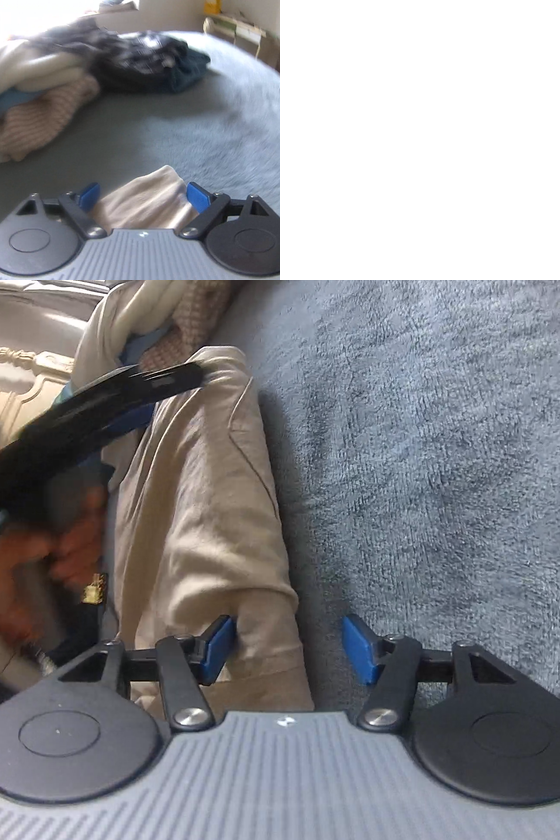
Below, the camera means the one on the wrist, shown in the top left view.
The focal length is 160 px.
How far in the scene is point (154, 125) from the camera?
24.0cm

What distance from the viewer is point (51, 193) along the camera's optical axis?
169mm

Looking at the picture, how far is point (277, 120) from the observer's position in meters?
0.25

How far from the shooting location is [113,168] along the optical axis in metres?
0.19

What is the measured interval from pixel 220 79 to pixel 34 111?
0.41 m

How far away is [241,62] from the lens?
0.46 m

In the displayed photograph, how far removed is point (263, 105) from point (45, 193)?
0.44 meters

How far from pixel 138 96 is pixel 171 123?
0.09 meters

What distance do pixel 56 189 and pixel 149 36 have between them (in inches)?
13.95

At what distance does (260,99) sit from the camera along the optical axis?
11.73 inches

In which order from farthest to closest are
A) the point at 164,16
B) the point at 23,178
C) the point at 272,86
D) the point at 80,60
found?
the point at 164,16 > the point at 272,86 > the point at 80,60 > the point at 23,178

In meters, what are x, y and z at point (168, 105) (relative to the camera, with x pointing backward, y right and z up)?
(-0.271, 0.049, 0.060)

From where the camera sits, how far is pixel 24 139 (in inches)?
7.81

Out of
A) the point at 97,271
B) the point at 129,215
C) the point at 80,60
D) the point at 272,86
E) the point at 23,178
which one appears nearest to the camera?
the point at 97,271

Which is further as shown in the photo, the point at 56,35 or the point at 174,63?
the point at 174,63

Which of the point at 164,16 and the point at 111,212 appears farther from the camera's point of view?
the point at 164,16

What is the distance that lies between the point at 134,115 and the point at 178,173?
120 mm

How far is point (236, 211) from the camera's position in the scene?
0.07 m

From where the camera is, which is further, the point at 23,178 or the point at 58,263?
the point at 23,178

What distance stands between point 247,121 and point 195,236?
26.9 cm

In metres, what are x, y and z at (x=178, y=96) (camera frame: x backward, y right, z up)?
(-0.290, 0.073, 0.082)

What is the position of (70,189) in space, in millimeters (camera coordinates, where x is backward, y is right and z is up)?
(-174, -84, -59)

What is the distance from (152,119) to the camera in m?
0.25
